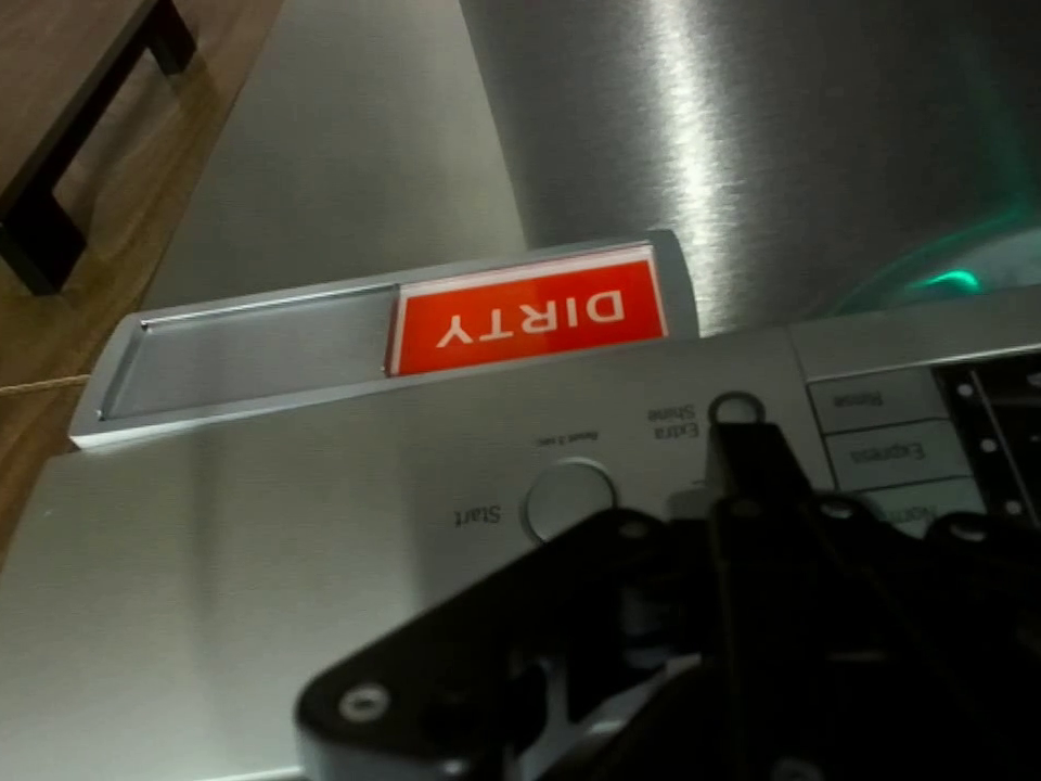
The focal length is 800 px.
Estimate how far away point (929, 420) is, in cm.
18.2
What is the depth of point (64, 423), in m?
0.263
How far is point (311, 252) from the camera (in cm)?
27.5
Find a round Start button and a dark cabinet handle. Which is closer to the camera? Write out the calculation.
Round Start button: at (572, 499), depth ≈ 18.2 cm
Dark cabinet handle: at (61, 146), depth ≈ 33.0 cm
Depths: 18.2 < 33.0
Answer: round Start button
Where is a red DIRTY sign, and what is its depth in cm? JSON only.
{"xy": [529, 315], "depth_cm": 23.2}
